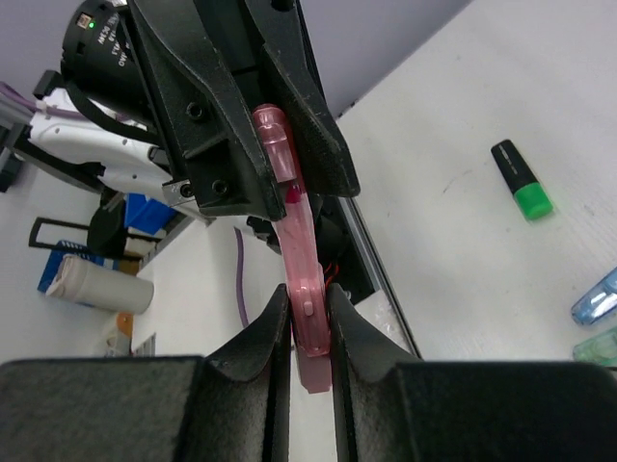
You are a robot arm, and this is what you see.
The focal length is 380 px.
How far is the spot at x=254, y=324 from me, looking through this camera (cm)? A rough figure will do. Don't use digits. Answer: Ten centimetres.
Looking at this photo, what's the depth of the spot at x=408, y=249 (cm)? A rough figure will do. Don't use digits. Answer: Forty-seven centimetres.
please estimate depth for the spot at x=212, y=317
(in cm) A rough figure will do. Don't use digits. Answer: Sixty-eight centimetres.
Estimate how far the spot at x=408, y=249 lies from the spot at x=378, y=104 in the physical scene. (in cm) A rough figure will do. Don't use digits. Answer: Twenty-seven centimetres.
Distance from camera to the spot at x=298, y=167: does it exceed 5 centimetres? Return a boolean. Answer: True
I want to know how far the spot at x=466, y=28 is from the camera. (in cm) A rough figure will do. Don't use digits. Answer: Fifty-five centimetres.
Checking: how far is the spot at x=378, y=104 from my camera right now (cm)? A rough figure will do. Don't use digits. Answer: Sixty-two centimetres.
